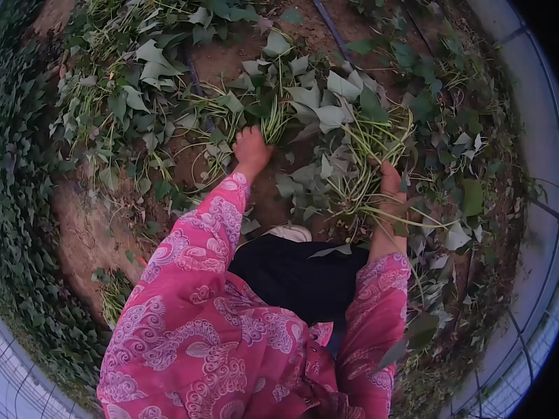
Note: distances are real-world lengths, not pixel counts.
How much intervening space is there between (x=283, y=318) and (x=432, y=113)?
63.3 cm

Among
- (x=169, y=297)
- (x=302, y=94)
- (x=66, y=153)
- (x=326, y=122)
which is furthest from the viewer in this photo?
(x=66, y=153)

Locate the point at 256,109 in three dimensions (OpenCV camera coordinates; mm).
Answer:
(-53, -253, 498)

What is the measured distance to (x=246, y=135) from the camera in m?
0.49

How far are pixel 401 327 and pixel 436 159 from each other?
482mm

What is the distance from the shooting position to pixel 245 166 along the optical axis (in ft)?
1.46

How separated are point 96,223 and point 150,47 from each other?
757 mm

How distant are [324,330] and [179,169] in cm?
59.6

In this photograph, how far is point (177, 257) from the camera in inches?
9.33

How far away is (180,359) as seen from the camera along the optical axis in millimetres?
109

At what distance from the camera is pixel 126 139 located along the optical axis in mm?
478

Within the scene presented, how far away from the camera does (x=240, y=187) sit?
1.288 feet

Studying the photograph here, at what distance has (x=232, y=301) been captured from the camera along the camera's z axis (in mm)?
341

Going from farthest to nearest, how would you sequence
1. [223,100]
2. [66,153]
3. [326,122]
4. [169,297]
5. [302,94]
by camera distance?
1. [66,153]
2. [223,100]
3. [302,94]
4. [326,122]
5. [169,297]

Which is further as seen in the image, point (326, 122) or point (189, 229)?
point (326, 122)

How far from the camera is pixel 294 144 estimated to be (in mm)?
598

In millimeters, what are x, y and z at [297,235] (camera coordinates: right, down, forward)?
(52, 71, 599)

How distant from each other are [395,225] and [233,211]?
26.4 centimetres

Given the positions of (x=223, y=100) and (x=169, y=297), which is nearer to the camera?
(x=169, y=297)

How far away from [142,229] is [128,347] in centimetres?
48.1

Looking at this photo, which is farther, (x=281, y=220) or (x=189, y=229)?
(x=281, y=220)

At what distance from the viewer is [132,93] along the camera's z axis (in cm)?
39.6

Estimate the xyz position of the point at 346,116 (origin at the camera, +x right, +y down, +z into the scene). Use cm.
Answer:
(12.6, -16.5, 35.0)
